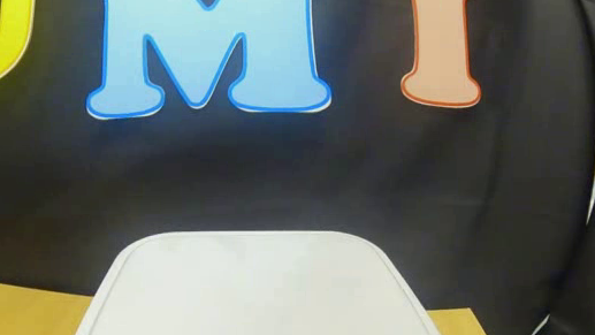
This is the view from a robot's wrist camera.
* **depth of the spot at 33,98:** 447 mm
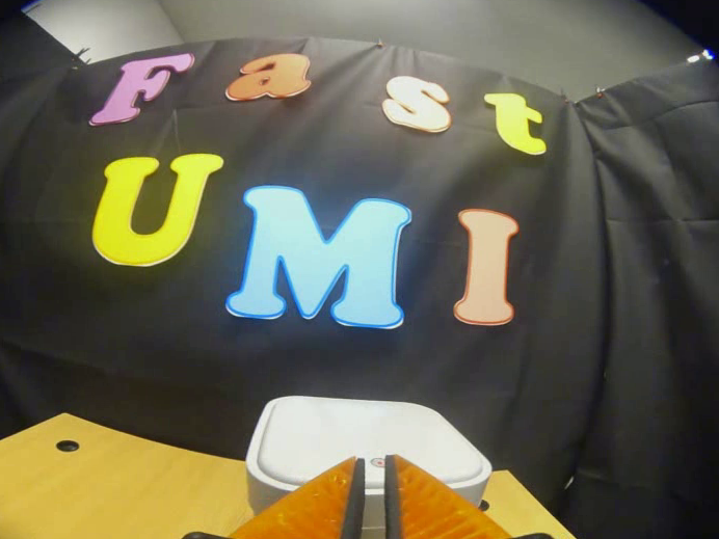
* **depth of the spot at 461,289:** 696 mm
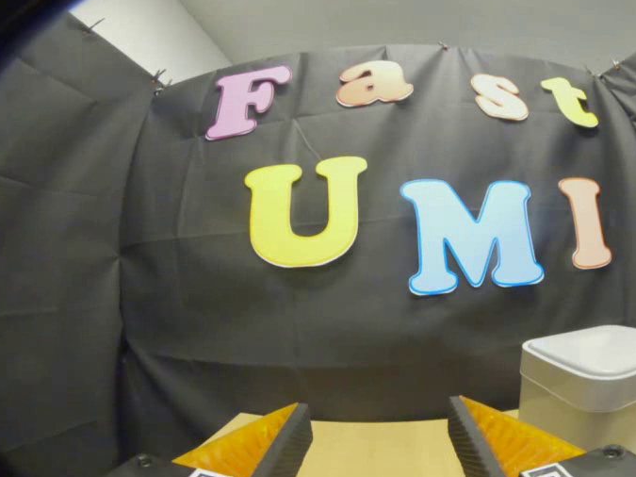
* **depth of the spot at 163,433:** 779 mm
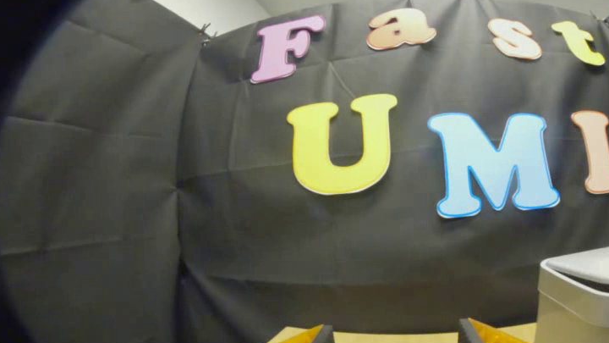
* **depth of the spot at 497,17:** 682 mm
